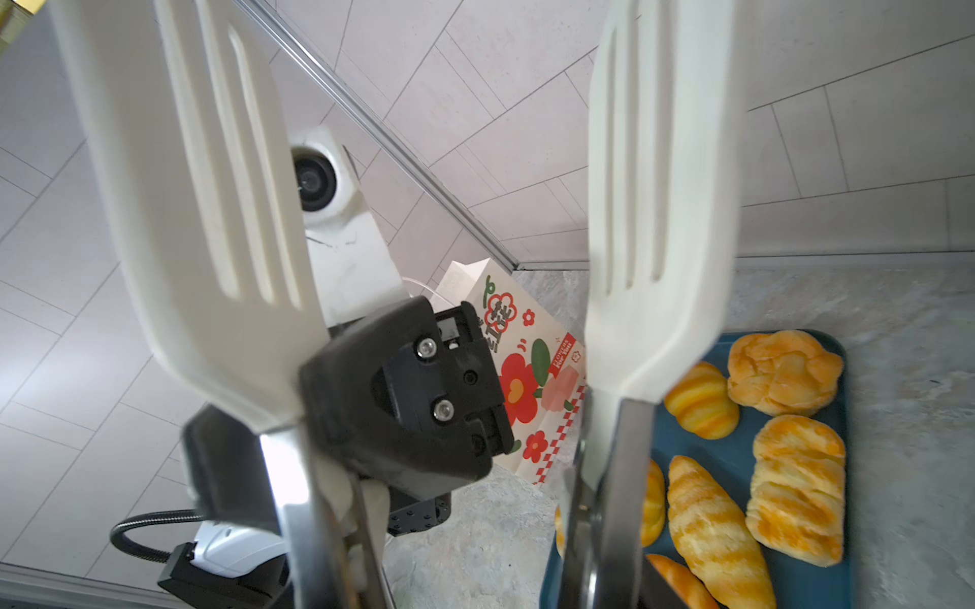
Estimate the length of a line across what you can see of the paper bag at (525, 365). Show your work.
Real size ≈ 30.4 cm
Edges: (489, 259), (556, 453)
Apparent size = √((556 − 489)² + (453 − 259)²) = 205 px
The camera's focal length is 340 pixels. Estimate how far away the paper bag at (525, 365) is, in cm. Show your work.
Distance = focal length × real size / apparent size = 340 × 30.4 / 205 = 50.4 cm
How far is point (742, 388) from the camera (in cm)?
35.1
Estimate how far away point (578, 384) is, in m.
0.546
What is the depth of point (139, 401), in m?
0.651
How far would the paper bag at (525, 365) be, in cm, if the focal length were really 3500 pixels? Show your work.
Distance = focal length × real size / apparent size = 3500 × 30.4 / 205 = 519.0 cm
